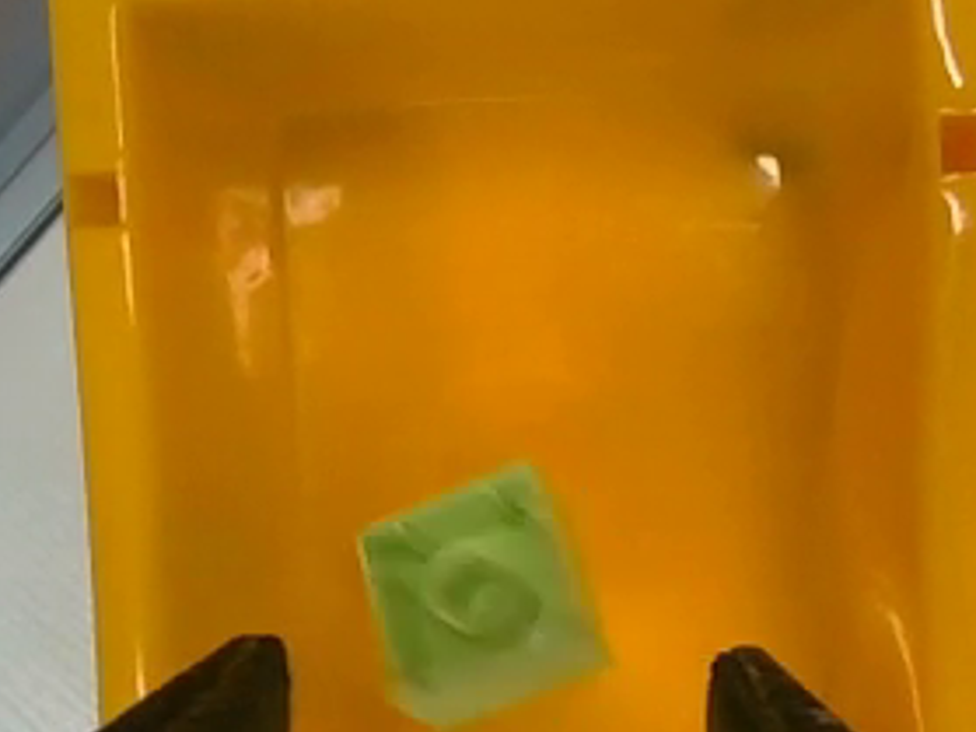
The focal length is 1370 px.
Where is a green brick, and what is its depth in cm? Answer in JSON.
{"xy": [488, 618], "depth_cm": 22.8}
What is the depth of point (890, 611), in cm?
19.5
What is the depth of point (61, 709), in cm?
26.4
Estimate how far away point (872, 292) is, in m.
0.200
